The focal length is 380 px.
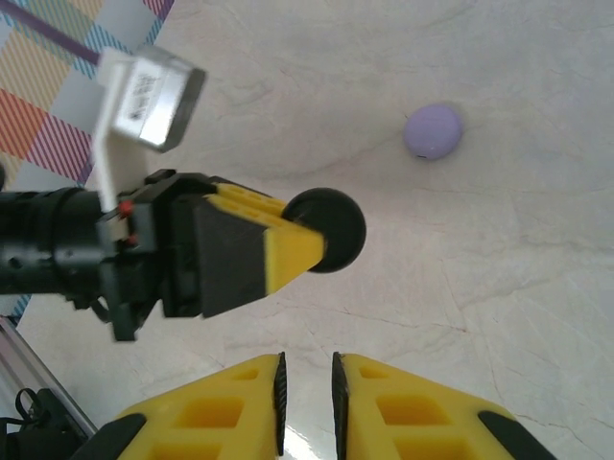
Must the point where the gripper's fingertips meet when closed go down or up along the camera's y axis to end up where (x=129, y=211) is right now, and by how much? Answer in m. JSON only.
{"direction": "up", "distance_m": 0.044}

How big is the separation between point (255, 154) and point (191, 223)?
29.1cm

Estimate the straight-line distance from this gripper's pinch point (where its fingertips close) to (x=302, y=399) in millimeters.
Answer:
266

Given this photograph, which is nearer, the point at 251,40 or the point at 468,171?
the point at 468,171

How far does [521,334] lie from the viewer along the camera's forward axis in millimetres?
266

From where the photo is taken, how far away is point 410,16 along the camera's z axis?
398 millimetres

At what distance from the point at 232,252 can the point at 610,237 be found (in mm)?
258

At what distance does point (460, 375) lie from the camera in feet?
0.911

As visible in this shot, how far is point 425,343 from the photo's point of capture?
0.296 metres

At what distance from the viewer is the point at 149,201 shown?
166 millimetres

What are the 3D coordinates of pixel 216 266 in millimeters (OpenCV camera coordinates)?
(-41, 17, 179)

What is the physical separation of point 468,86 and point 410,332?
8.91 inches

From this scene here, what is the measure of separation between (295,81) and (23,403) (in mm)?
567

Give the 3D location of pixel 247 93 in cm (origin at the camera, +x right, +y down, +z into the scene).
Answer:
(-7.1, -18.1, 49.3)

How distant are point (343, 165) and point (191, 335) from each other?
25.0cm

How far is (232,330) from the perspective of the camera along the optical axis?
39.3 cm

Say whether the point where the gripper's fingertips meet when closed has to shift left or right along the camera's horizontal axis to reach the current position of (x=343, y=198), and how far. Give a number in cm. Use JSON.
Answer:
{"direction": "right", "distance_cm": 2.1}

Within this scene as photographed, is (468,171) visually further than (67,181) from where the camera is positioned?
No

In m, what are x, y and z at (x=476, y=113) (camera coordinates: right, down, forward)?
(0.153, -0.104, 0.330)

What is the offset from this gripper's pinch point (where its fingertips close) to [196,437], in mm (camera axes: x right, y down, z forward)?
(-18, -4, -36)

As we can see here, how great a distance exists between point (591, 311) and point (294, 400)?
0.787ft

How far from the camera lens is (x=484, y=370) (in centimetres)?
27.1

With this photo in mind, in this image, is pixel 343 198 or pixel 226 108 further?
pixel 226 108

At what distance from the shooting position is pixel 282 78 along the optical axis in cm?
46.9

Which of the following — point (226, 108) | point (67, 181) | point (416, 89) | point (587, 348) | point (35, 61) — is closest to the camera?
point (587, 348)

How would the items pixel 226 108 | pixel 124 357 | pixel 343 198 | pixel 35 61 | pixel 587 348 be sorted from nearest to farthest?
pixel 343 198 < pixel 587 348 < pixel 124 357 < pixel 226 108 < pixel 35 61

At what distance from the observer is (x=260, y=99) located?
0.478 m
